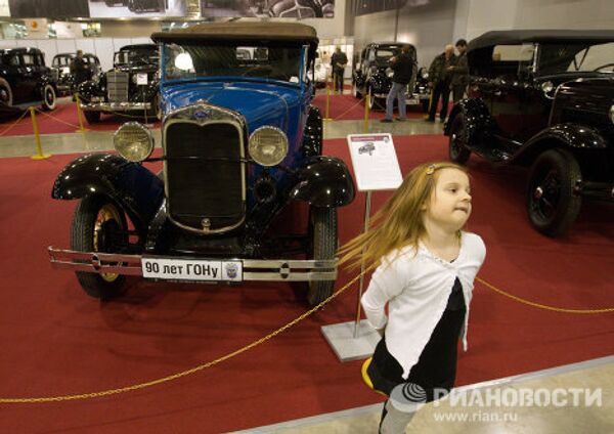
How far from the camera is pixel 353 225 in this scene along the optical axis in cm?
428

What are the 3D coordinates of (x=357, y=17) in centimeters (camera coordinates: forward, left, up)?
(2316, -264, 1036)

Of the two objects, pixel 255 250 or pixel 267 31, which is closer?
pixel 255 250

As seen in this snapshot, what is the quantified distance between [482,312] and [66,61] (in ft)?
56.7

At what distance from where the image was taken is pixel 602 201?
3643 mm

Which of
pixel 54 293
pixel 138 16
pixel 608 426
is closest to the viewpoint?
pixel 608 426

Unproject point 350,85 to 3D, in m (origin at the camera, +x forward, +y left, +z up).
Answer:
(20.23, -1.98, 5.98)

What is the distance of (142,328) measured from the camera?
274 centimetres

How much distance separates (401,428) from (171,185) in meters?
1.81

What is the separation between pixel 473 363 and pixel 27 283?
3.08m

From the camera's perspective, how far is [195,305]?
118 inches

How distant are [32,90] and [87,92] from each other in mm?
2594

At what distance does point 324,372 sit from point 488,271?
5.89 feet

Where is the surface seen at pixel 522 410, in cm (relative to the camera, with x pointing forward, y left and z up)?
(214, -103, -93)

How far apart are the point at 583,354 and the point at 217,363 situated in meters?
2.07

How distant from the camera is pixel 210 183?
264 cm

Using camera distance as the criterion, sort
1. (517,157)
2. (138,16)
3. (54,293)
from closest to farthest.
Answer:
(54,293) < (517,157) < (138,16)

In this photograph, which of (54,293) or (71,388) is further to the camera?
(54,293)

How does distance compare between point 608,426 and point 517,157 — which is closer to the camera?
point 608,426

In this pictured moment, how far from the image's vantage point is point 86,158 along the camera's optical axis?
2.86 metres

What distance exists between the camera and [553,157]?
3953 millimetres

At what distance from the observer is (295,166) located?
3.48m

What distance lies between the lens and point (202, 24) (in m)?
3.87
